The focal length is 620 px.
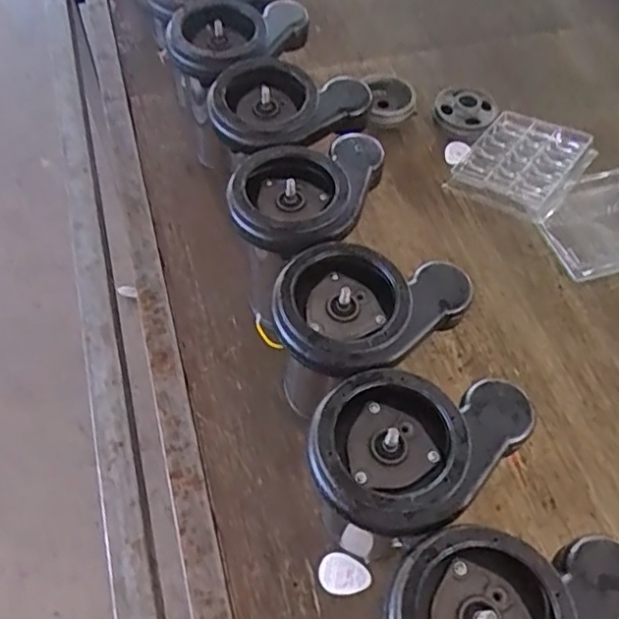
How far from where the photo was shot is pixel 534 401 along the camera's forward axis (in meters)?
0.671

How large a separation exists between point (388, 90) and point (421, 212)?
214mm

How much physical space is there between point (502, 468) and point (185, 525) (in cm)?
32.0

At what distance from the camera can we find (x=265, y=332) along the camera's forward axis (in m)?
0.692

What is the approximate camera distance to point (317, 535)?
0.589m

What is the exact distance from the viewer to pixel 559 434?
0.653 m

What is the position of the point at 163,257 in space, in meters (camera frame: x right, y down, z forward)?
(-0.182, -0.064, 0.772)

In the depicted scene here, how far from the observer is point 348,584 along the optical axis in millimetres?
561

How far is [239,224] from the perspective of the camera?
0.563 m

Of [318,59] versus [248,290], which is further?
[318,59]

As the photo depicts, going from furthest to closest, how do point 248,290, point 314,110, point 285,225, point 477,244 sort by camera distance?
point 477,244
point 248,290
point 314,110
point 285,225

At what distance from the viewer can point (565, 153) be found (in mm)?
841

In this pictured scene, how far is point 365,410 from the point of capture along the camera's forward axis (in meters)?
0.482

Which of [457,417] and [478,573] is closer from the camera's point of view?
[478,573]

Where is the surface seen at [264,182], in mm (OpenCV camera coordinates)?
(-44, -125, 608)

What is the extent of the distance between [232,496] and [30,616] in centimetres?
93.0

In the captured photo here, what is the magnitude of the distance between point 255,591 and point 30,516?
3.326 feet

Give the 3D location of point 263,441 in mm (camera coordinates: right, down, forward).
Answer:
(-47, 137, 638)

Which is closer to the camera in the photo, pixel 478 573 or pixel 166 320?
pixel 478 573

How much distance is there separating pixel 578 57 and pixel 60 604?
1.429 metres

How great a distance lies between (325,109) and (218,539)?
1.473ft

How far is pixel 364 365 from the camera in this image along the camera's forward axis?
0.488m

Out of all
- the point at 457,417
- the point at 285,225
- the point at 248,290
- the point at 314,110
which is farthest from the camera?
the point at 248,290
